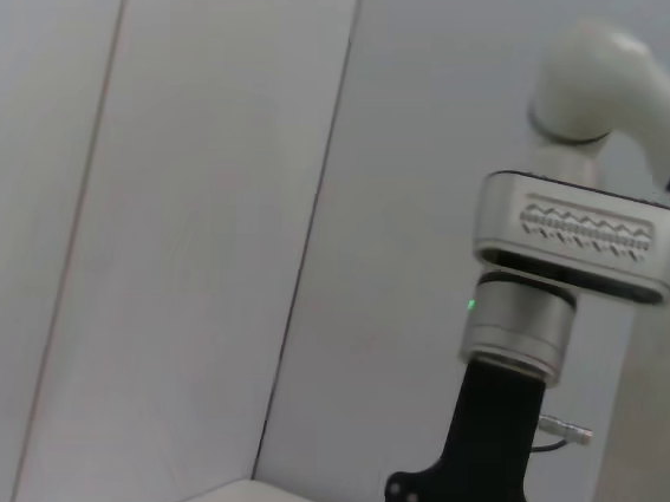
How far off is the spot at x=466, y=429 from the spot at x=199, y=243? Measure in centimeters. 34.7 centimeters
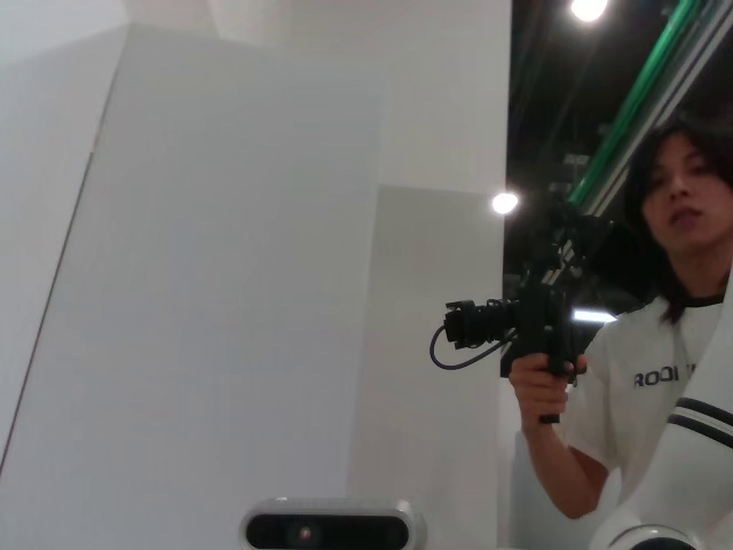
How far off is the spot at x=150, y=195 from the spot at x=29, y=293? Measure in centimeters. 20.7 centimeters
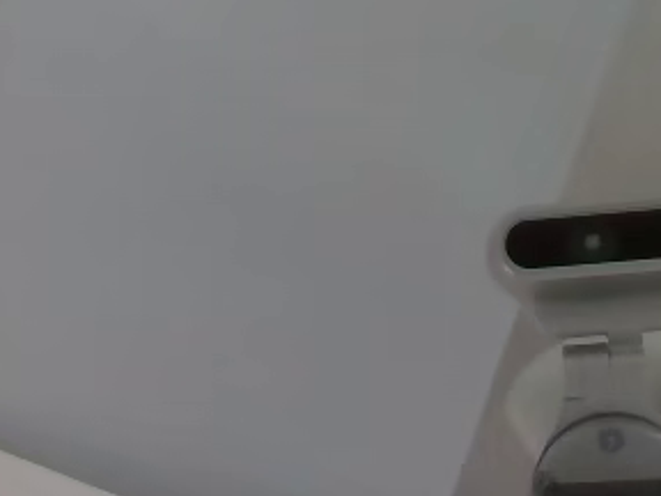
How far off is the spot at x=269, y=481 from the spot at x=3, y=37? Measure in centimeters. 34.1 centimeters
